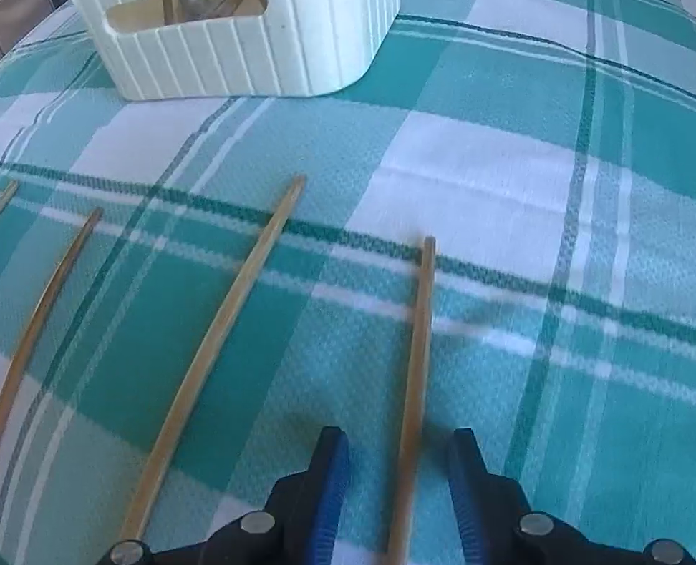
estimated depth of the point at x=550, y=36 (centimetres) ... 22
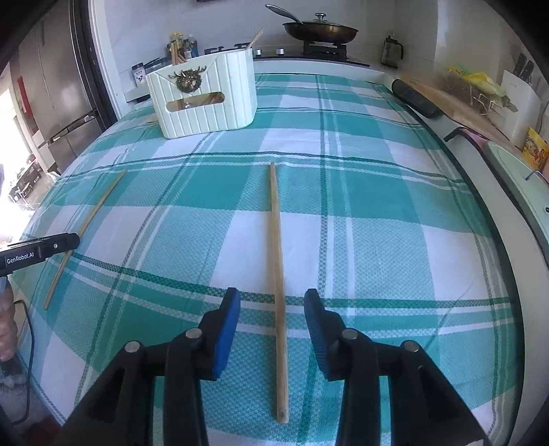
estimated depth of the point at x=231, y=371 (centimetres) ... 11
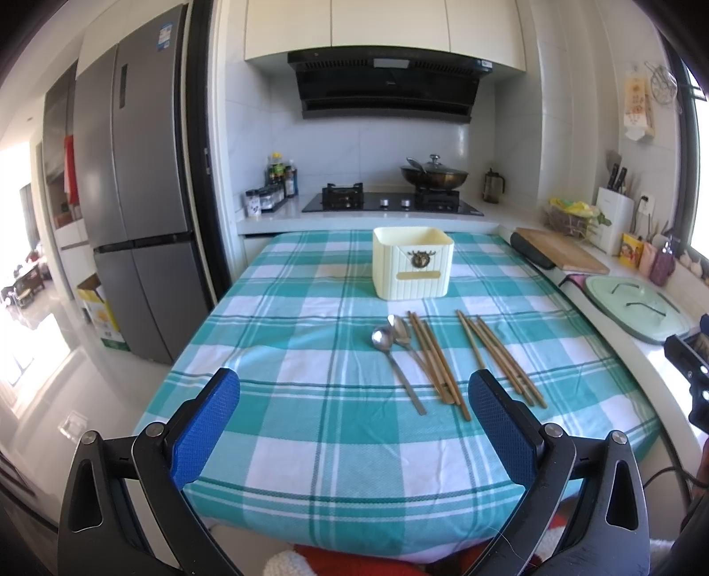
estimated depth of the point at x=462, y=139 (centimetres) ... 127
